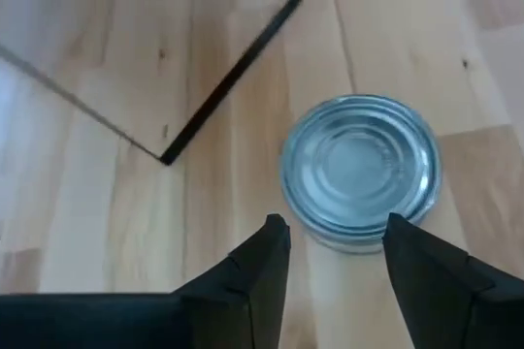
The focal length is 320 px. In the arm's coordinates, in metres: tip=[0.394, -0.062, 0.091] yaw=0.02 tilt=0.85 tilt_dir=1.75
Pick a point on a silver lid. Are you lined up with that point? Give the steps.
Silver lid: at (361, 169)
Going straight down, the gripper lands at: (349, 272)
Gap right in the picture ~ 0.011 m
Gap up in the picture ~ 0.045 m
Picture right, in the arm's axes = (cos(yaw), sin(yaw)) = (cos(0.02), sin(0.02)) = (1.000, 0.020)
Picture up, in the arm's axes = (-sin(yaw), cos(yaw)) = (-0.020, 1.000)
Move = gap right * picture right + gap up * picture up = 0.011 * (1.000, 0.020) + 0.045 * (-0.020, 1.000) = (0.010, 0.045) m
Goal = tip + move = (0.394, -0.062) + (0.010, 0.045) = (0.404, -0.017) m
Distance to move = sqrt(0.010**2 + 0.045**2) = 0.046 m
Lined up (within 0.02 m)? 0.046 >= 0.02, so no
